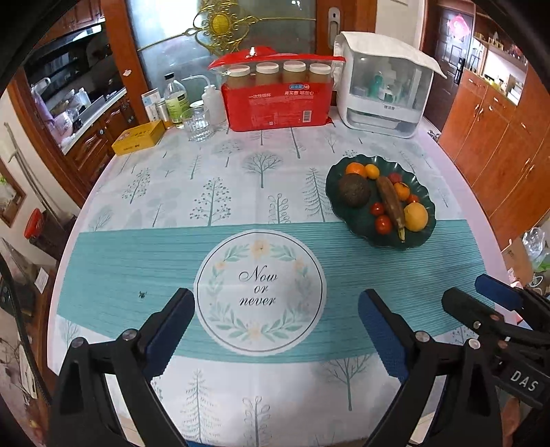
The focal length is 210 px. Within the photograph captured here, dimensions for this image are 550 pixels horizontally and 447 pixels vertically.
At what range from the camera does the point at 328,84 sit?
428 mm

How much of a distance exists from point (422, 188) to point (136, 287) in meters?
0.60

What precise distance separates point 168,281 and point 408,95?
2.371 ft

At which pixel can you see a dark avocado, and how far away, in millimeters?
(354,189), 334 millimeters

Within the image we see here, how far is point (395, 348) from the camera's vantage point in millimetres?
66

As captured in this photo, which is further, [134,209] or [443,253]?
[134,209]

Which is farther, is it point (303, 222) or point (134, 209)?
point (134, 209)

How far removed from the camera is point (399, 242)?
31.8 cm

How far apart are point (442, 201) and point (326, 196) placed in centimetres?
30.3

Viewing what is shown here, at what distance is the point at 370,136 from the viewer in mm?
519

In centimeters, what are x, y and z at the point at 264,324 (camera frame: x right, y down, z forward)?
(-1.3, 12.9, 27.9)

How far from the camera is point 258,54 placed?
1.214 feet

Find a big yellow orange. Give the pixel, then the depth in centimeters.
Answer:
(415, 216), 31.1 centimeters

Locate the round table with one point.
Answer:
(457, 192)

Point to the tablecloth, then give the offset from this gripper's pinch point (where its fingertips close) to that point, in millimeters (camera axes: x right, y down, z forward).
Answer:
(171, 247), offset (-185, -8, 222)

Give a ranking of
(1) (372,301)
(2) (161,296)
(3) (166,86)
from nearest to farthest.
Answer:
1. (1) (372,301)
2. (2) (161,296)
3. (3) (166,86)

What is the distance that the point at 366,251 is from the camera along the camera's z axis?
332 mm

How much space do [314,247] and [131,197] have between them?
17.39 inches

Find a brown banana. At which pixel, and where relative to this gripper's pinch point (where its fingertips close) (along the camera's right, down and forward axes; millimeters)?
[390,207], offset (195, -78, 183)

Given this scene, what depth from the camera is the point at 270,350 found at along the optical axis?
0.26 meters

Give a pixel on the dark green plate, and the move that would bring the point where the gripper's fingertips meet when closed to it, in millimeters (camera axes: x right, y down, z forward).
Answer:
[422, 237], offset (266, -26, 180)

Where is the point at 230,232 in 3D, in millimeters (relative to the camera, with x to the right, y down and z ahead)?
(-75, -1, 364)

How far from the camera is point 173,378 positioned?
232 millimetres
